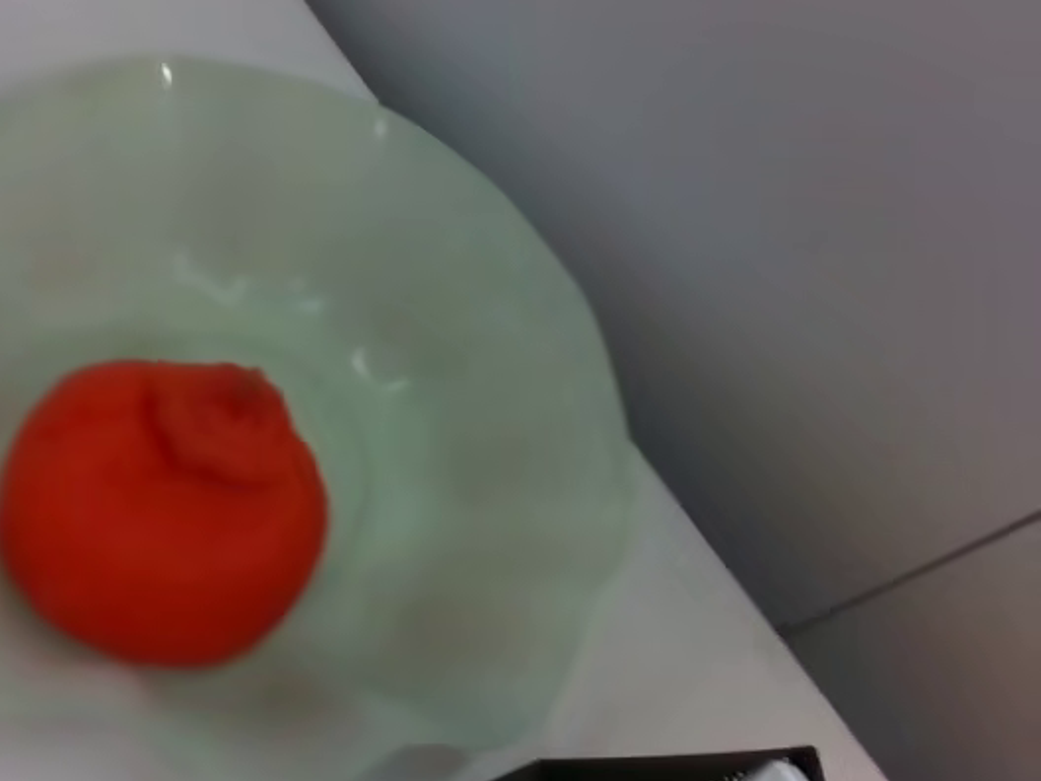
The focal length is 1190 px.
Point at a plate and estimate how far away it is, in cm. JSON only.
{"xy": [450, 318], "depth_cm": 38.5}
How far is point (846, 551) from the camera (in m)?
0.444
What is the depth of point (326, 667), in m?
0.346
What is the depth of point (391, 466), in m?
0.384
